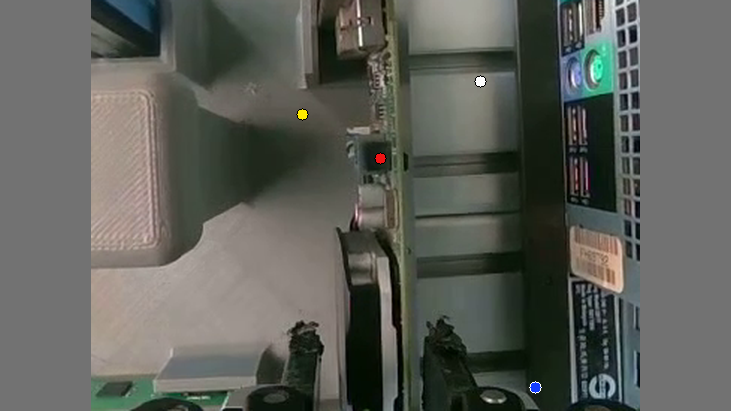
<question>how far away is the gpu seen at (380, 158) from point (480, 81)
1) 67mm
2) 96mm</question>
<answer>2</answer>
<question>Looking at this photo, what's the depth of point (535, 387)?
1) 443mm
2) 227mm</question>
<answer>2</answer>
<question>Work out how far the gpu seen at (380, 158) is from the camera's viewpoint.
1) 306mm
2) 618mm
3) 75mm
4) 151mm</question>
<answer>4</answer>
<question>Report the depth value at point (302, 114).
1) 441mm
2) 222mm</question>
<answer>2</answer>
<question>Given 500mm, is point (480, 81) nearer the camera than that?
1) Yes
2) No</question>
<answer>1</answer>
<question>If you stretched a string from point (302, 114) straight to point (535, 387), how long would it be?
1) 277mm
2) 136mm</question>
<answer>2</answer>
